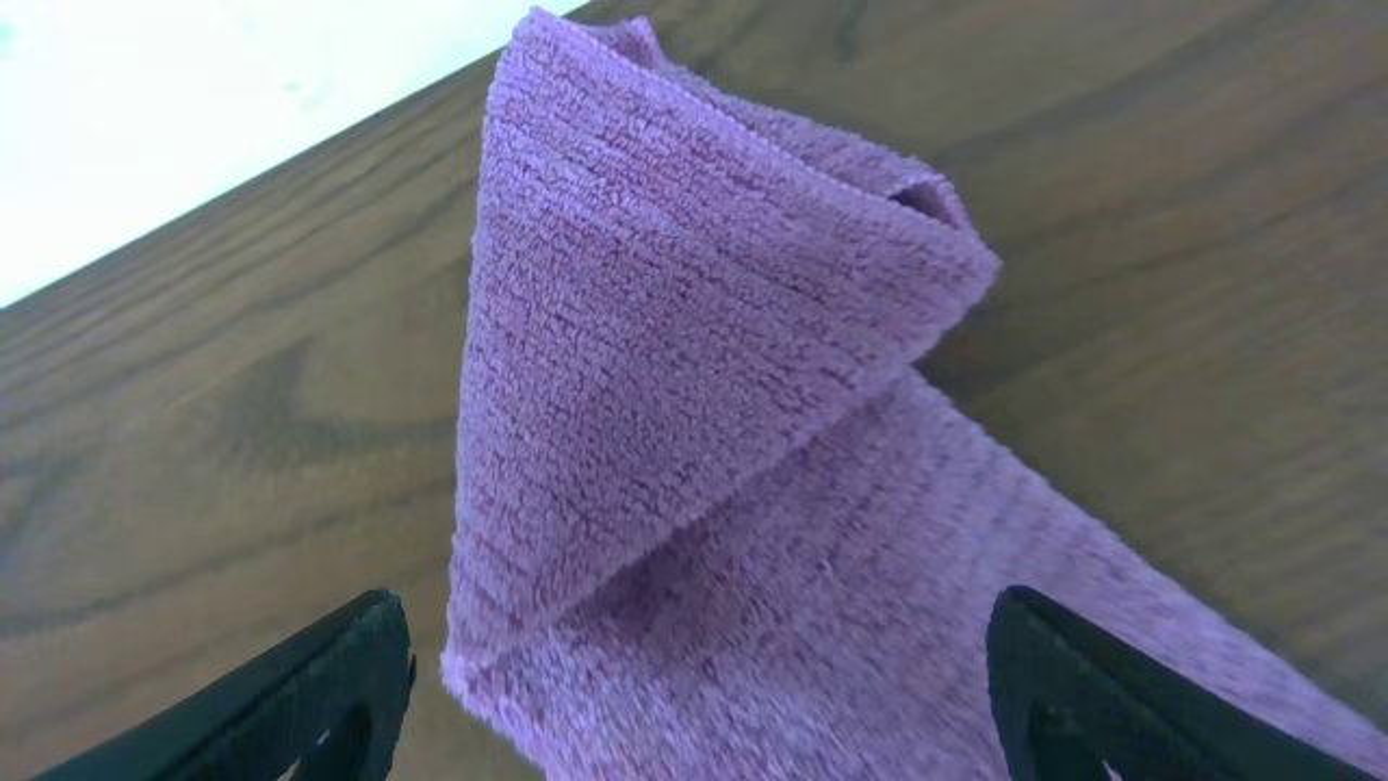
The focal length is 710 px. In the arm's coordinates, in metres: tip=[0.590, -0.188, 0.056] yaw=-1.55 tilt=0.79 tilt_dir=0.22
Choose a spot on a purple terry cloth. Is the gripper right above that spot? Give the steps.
Purple terry cloth: at (753, 528)
Going straight down, the gripper lands at: (733, 644)
Error right in the image ≈ 0.004 m
Error up in the image ≈ 0.023 m
Image right, in the arm's axes = (cos(yaw), sin(yaw)) = (cos(-1.55), sin(-1.55)) = (0.021, -1.000)
Image up, in the arm's axes = (-sin(yaw), cos(yaw)) = (1.000, 0.021)
Move = error right * image right + error up * image up = 0.004 * (0.021, -1.000) + 0.023 * (1.000, 0.021) = (0.023, -0.004) m
New position = tip + move = (0.590, -0.188) + (0.023, -0.004) = (0.613, -0.192) m
Length of the move = sqrt(0.023^2 + (-0.004)^2) = 0.023 m
Lined up (within 0.02 m)? 0.023 >= 0.02, so no
